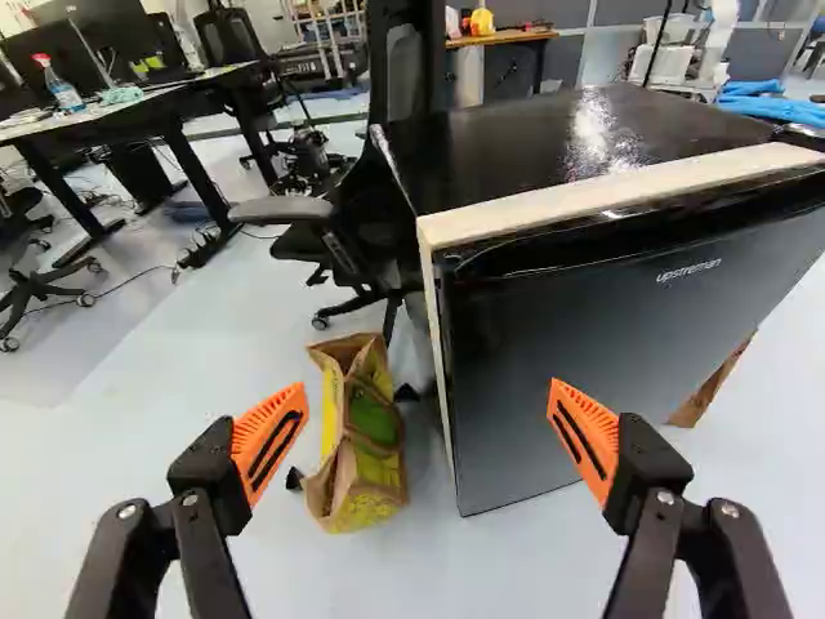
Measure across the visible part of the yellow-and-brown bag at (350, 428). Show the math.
Physical span ≈ 46.3 cm
Opposite edges: (345, 339), (357, 529)
Apparent span = √((357 - 345)² + (529 - 339)²) = 190 px
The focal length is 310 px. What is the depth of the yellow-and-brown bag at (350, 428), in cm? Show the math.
Distance = focal length × physical span / apparent span = 310 × 46.3 / 190 = 75.5 cm
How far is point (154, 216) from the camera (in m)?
2.30
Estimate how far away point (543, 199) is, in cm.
26.7
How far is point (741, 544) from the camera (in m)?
0.09
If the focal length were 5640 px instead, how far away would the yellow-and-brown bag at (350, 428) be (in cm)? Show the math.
Distance = focal length × physical span / apparent span = 5640 × 46.3 / 190 = 1374.4 cm
